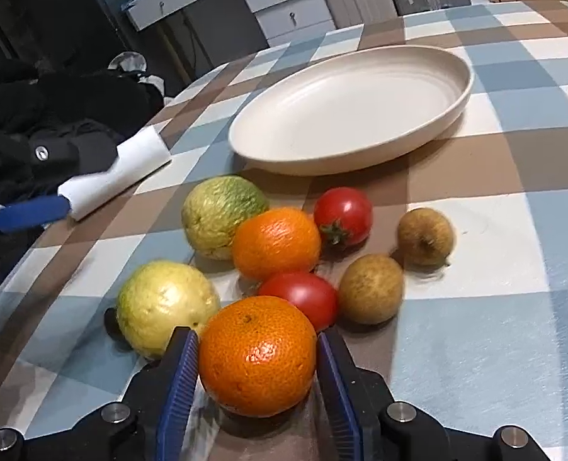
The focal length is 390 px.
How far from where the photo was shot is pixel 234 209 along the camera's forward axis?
0.701 feet

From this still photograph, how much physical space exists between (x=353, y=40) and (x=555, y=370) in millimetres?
559

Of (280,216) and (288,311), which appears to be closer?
(288,311)

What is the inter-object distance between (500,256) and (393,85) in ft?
0.772

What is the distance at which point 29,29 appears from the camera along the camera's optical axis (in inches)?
87.99

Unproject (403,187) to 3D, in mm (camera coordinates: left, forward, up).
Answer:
(-75, 235, 28)

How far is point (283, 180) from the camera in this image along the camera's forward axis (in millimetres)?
296

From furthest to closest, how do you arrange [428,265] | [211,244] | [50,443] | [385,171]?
[385,171] → [211,244] → [428,265] → [50,443]

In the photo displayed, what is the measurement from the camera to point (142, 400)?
0.264 ft

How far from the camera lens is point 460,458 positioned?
0.066 metres

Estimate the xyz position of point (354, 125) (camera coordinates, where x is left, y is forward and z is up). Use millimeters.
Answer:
(-61, 317, 89)

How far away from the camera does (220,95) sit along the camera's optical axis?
0.558 m

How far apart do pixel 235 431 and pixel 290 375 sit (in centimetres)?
5.9

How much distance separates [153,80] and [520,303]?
1090 mm

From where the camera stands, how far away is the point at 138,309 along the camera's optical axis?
163 millimetres

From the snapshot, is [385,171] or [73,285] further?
[73,285]

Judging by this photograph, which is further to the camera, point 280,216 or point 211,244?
point 211,244

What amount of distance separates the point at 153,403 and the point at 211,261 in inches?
6.73

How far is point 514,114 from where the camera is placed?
24.8cm

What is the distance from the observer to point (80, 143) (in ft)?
0.475

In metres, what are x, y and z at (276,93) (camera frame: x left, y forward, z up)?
(0.006, 0.385, 0.143)

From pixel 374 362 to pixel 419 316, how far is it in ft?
0.098

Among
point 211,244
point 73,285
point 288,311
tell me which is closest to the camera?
point 288,311
